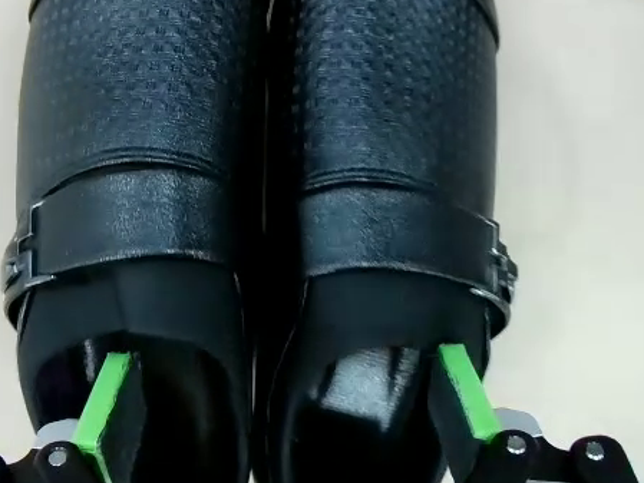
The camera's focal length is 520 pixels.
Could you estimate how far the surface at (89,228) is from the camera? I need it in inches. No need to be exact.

5

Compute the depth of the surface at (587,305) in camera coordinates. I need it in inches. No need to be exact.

10

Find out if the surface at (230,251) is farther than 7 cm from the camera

Yes

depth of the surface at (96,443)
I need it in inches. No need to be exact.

4

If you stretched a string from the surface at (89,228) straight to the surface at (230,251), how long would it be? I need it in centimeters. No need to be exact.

4

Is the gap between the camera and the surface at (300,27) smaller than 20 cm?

Yes

